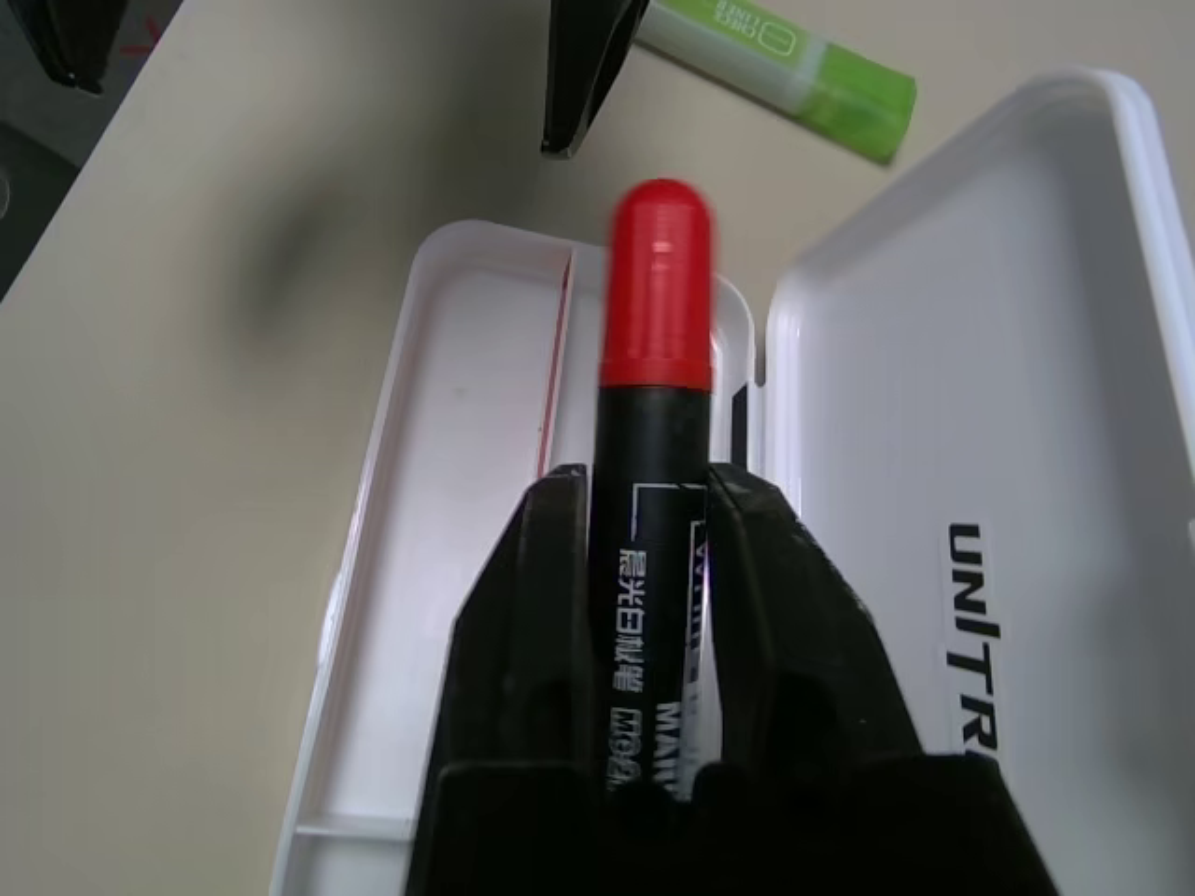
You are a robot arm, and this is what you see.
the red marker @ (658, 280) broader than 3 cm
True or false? False.
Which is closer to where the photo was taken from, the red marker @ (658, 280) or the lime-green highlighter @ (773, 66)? The red marker, I think.
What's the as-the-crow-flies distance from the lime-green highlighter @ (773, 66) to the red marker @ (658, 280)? Around 0.149 m, point to point.
